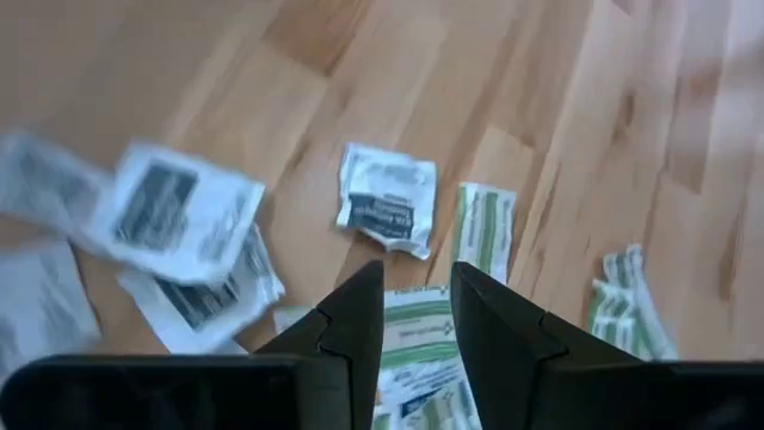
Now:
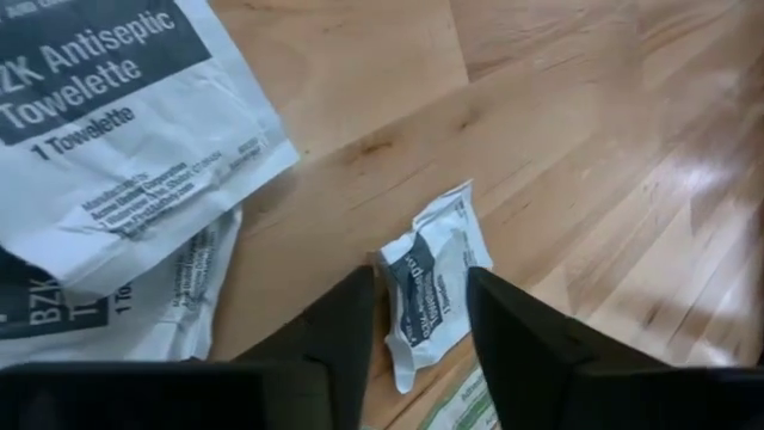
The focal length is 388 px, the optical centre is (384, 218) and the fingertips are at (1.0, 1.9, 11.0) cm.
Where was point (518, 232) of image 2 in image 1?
[431, 127]
